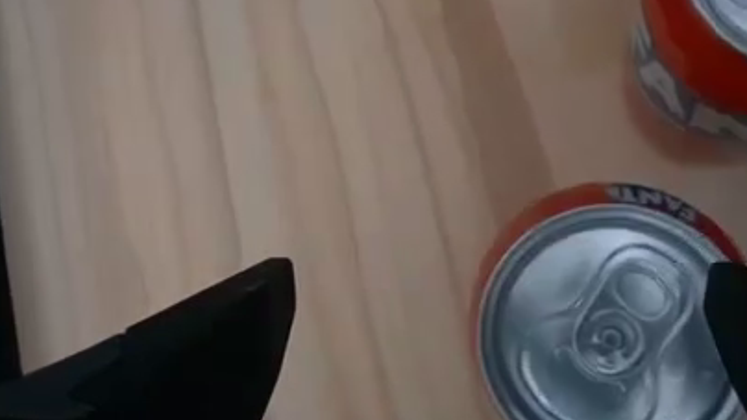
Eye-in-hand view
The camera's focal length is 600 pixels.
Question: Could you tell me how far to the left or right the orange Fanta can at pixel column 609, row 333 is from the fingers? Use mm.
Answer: Just about 21 millimetres to the right.

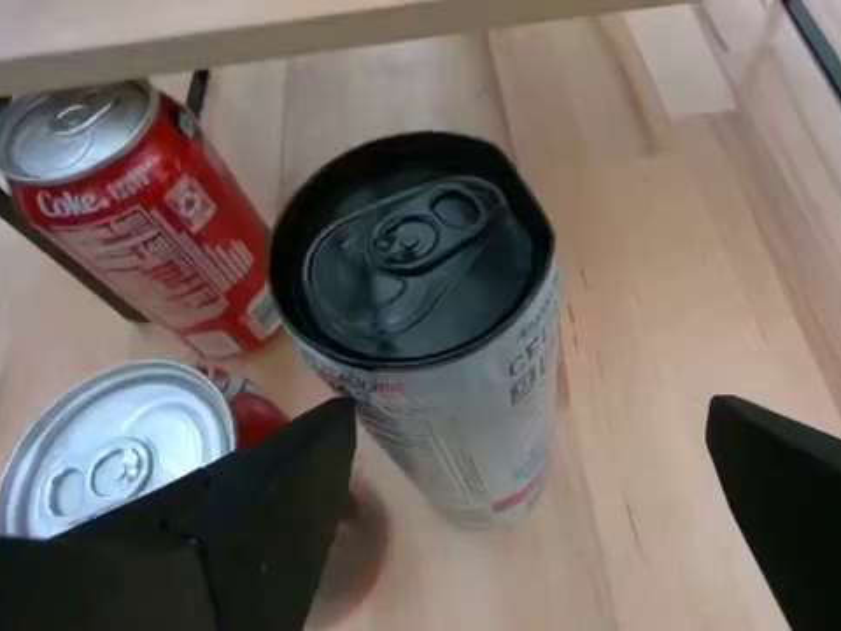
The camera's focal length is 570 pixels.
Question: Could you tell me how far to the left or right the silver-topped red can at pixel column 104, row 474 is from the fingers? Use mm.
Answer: Just about 93 millimetres to the left.

